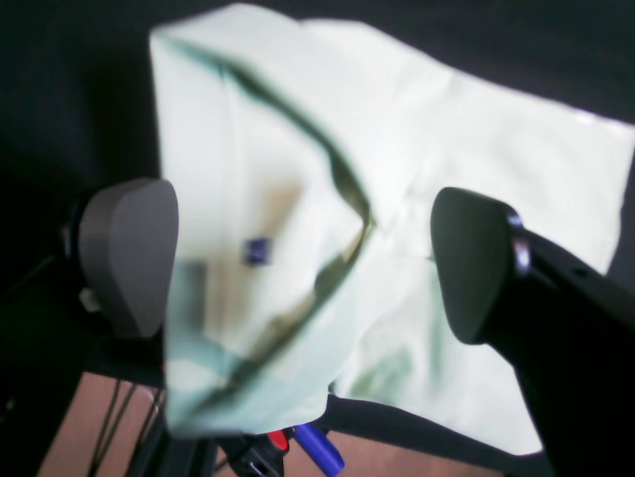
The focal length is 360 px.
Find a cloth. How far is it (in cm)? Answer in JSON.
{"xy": [321, 126], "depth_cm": 20.4}
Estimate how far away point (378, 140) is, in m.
0.21
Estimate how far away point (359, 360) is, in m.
0.22
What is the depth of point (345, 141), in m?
0.21
